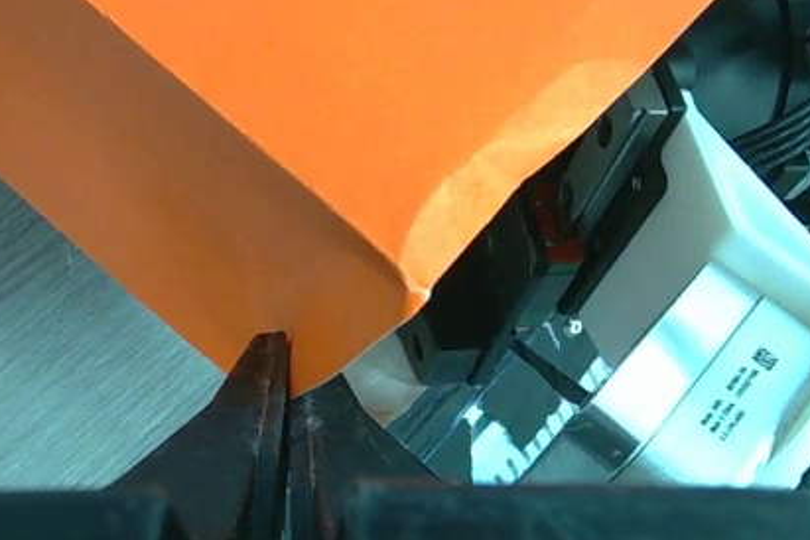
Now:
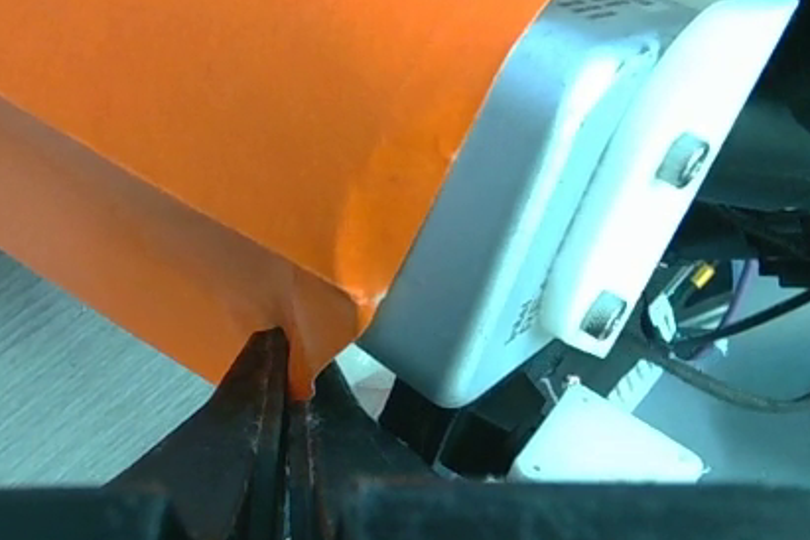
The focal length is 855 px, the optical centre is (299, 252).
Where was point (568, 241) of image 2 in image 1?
moved
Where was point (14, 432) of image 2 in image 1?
[3, 390]
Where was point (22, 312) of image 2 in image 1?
[5, 268]
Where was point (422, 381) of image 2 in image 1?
moved
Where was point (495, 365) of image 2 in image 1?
moved
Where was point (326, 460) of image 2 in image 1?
on the gripper
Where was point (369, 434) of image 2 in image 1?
on the gripper
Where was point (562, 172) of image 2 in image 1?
moved
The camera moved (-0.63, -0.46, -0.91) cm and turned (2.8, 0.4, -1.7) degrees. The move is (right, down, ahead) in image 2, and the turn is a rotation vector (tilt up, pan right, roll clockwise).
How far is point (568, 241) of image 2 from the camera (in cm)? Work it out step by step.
In image 1: it moved, so can't triangulate
Depth by eye ≈ 9.9 cm
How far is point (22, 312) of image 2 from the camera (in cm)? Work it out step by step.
In image 1: (5, 268)
Lens distortion: small
Corrected for the turn = (5, 268) rotated by (-2.8, -0.4, 1.7) degrees = (-3, 301)
Parallax in x = -3 - 22 = -25 px
Pixels from centre = -3 - 299 = -302 px
Depth = (focal length × move right - pixels from centre × move ahead) / parallax = (855 × (-0.63) - (-302) × (-0.91)) / (-25) = (-538.65 - 274.82) / (-25) = -813.47 / (-25) = 32.5 cm
